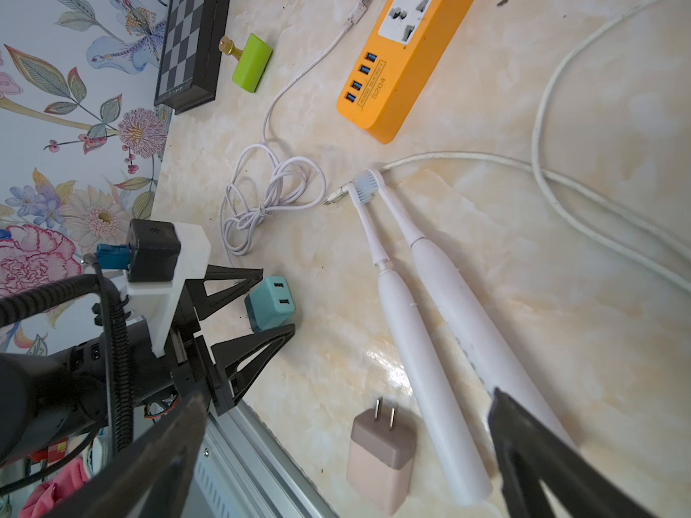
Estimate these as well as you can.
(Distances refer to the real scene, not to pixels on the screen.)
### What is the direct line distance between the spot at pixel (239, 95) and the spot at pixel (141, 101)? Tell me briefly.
Around 32.4 cm.

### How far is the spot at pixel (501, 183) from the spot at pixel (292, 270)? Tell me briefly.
About 20.8 cm.

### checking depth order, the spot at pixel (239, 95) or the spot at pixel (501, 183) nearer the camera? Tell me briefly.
The spot at pixel (501, 183), it seems.

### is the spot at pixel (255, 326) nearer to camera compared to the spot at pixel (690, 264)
No

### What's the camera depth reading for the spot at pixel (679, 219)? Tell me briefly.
Somewhere near 13.7 cm.

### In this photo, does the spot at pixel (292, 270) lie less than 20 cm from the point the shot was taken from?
No

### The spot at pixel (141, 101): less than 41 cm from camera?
No

